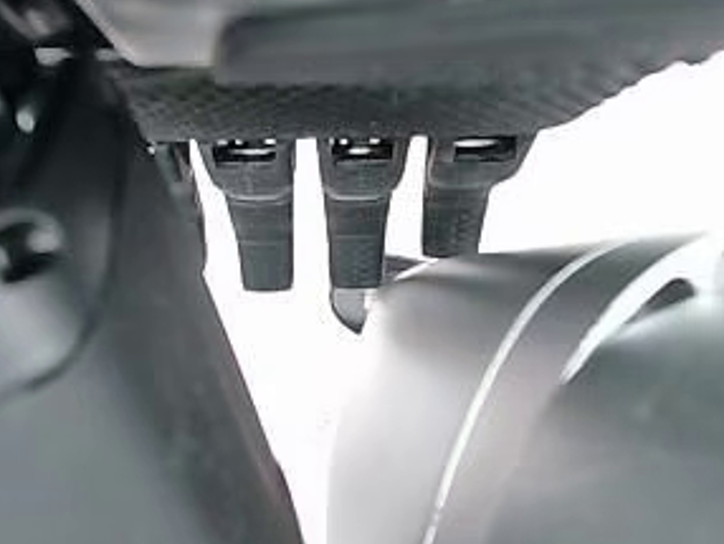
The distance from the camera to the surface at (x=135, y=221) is 6.1 centimetres.
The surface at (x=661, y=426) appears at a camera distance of 7.6 centimetres.
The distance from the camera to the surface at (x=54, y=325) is 5.3 centimetres.
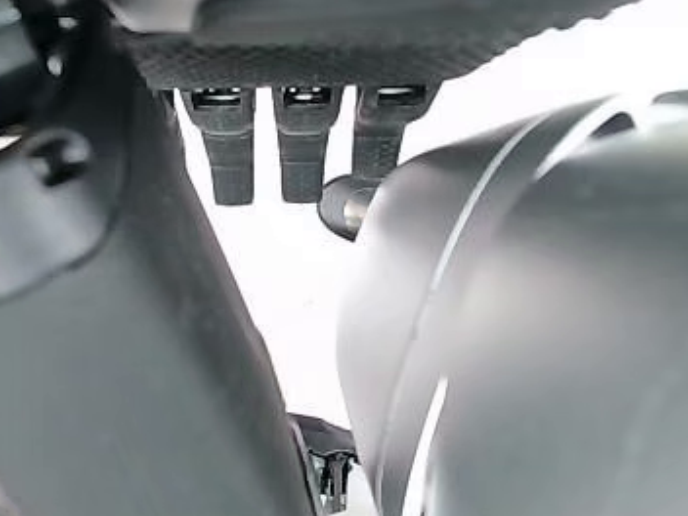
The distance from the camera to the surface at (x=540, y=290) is 8.8 centimetres.
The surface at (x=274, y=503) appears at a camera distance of 7.6 centimetres.
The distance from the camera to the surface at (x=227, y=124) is 12.6 centimetres.
